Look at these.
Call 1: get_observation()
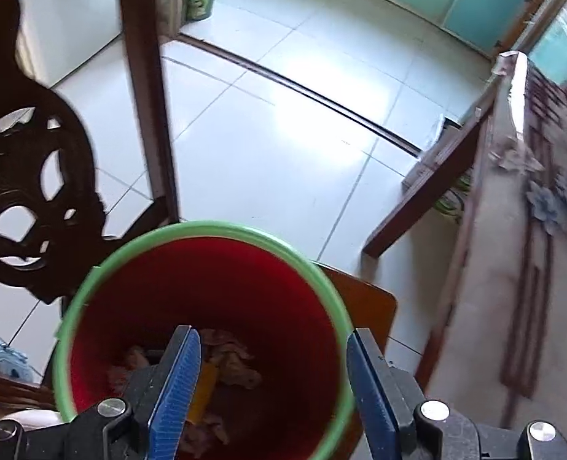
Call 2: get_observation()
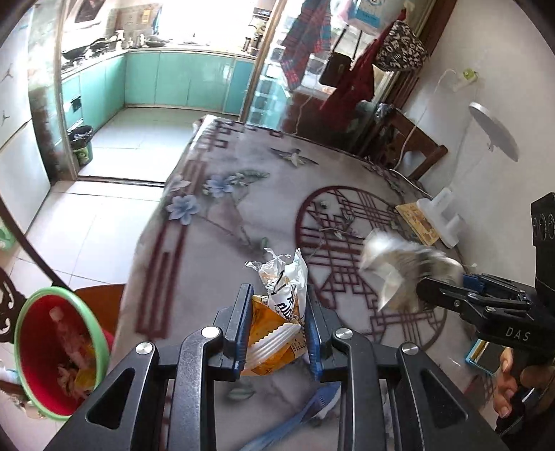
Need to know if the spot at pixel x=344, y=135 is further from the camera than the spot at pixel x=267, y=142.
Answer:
yes
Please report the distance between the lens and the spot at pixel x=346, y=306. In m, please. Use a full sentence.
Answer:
The spot at pixel x=346, y=306 lies at roughly 0.32 m from the camera.
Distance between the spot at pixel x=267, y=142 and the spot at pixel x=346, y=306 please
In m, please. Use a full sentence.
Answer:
A string stretched from the spot at pixel x=267, y=142 to the spot at pixel x=346, y=306 would measure 0.45 m.
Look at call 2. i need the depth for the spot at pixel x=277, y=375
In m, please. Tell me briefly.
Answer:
The depth of the spot at pixel x=277, y=375 is 0.22 m.
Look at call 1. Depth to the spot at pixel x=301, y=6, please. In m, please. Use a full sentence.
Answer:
The camera sees the spot at pixel x=301, y=6 at a depth of 1.83 m.
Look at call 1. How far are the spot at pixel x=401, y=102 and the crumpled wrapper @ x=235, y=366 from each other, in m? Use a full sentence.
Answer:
Measured in 3D, the distance from the spot at pixel x=401, y=102 to the crumpled wrapper @ x=235, y=366 is 1.47 m.
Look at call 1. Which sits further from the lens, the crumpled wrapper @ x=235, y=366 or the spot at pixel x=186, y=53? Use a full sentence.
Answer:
Of the spot at pixel x=186, y=53 and the crumpled wrapper @ x=235, y=366, the one farther from the camera is the spot at pixel x=186, y=53.
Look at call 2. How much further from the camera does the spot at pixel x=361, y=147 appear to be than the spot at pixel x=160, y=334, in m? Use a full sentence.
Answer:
The extra depth of the spot at pixel x=361, y=147 over the spot at pixel x=160, y=334 is 0.90 m.
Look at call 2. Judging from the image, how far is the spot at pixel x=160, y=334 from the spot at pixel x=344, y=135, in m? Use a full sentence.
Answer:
The spot at pixel x=344, y=135 lies at a distance from the spot at pixel x=160, y=334 of about 1.26 m.
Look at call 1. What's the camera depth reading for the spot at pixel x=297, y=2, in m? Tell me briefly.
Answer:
The depth of the spot at pixel x=297, y=2 is 1.84 m.
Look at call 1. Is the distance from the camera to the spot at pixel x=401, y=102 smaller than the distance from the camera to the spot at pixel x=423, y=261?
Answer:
no
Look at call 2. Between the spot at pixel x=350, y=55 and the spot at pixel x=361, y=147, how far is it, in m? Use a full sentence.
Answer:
In the real scene, the spot at pixel x=361, y=147 and the spot at pixel x=350, y=55 are separated by 0.52 m, point to point.
